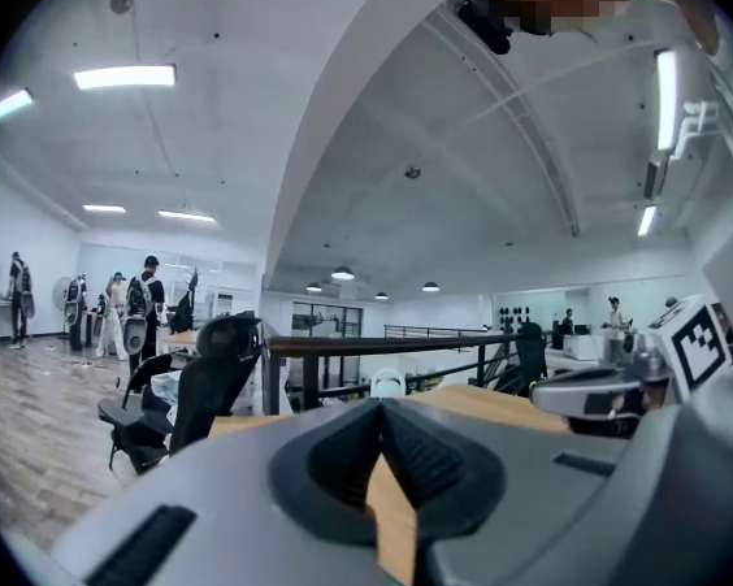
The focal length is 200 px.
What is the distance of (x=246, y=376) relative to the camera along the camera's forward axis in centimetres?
86.4

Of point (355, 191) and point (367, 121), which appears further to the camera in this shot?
point (355, 191)

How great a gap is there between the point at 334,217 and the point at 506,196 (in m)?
3.41

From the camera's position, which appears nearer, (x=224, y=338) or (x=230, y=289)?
(x=224, y=338)

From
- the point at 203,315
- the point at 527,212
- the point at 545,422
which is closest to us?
the point at 545,422

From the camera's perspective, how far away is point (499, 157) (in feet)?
7.07

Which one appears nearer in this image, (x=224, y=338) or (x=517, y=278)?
(x=224, y=338)

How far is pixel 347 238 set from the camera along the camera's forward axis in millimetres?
4887

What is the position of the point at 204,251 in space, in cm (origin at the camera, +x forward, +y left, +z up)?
(375.7, 367.0, 95.9)

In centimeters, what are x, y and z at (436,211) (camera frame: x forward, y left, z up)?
(361.1, -136.6, 165.1)

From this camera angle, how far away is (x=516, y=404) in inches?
24.82

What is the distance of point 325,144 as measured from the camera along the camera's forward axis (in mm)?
1073

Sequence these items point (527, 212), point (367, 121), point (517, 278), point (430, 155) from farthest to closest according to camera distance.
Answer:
point (517, 278) → point (527, 212) → point (430, 155) → point (367, 121)

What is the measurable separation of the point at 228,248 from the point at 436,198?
466.0 centimetres

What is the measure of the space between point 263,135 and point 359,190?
1.78 meters

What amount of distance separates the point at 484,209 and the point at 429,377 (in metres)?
3.68

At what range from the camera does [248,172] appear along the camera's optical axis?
3.02 m

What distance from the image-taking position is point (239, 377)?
2.684 ft

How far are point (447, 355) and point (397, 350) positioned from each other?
5.30 metres

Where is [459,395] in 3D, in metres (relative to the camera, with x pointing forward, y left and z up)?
(0.809, -0.441, -0.495)

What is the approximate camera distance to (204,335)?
0.57 meters

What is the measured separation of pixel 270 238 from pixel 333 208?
5.432 ft

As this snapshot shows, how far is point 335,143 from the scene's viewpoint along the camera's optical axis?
2330 mm
